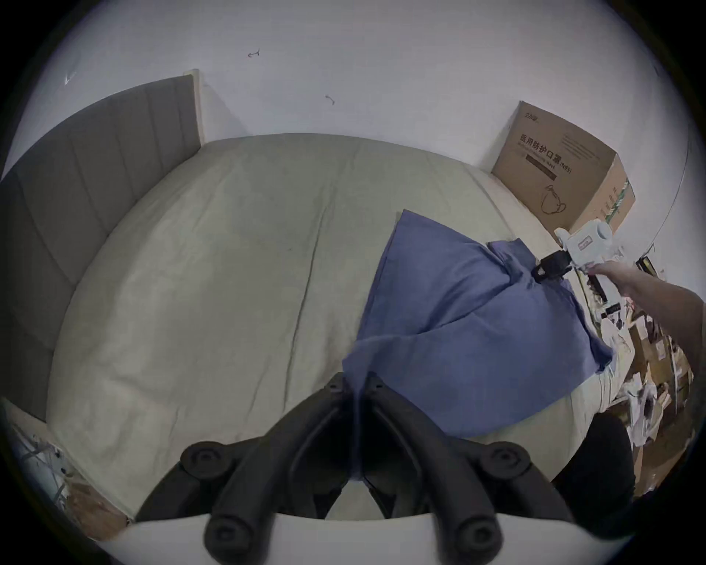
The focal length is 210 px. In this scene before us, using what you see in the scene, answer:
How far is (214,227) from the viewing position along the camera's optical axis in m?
0.312

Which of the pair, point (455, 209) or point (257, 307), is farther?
point (455, 209)

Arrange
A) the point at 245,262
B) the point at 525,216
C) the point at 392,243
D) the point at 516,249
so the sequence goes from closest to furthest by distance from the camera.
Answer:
the point at 245,262
the point at 392,243
the point at 516,249
the point at 525,216

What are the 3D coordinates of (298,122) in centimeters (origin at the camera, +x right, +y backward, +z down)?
(-23.8, -70.7, -69.3)

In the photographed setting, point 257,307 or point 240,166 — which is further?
point 240,166

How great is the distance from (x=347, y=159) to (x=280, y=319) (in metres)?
0.537

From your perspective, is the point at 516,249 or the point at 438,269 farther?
the point at 516,249

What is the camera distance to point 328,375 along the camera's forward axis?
20.2 centimetres

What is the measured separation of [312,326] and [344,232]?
17.6 cm

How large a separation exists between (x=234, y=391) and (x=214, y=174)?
559mm

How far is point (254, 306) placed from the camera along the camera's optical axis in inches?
9.29

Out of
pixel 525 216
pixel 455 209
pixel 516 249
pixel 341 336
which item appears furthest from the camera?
pixel 525 216

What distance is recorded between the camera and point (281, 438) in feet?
0.175

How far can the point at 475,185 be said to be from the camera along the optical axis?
0.653 metres

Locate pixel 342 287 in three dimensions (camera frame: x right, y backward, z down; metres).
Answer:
(-0.014, -0.274, 0.005)

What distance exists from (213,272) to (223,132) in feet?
2.879

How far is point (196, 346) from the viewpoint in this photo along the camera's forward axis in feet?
0.628

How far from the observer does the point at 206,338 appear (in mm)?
200

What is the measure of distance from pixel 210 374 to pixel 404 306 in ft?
0.789

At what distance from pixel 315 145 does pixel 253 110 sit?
38.1 centimetres

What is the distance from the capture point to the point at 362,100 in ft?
2.140

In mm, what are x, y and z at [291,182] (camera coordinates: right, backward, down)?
(-143, -431, -233)

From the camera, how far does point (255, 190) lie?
39.6cm
